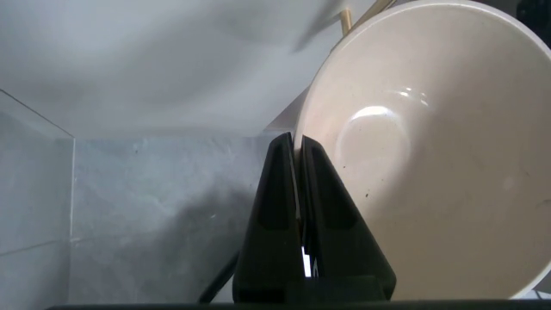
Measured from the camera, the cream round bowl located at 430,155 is 6.9 in away.
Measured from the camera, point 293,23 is 10.1 in away.
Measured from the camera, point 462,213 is 6.4 in away.
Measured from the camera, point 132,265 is 26.2 in away.
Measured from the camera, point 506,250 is 5.5 in away.
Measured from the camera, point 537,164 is 5.5 in away.
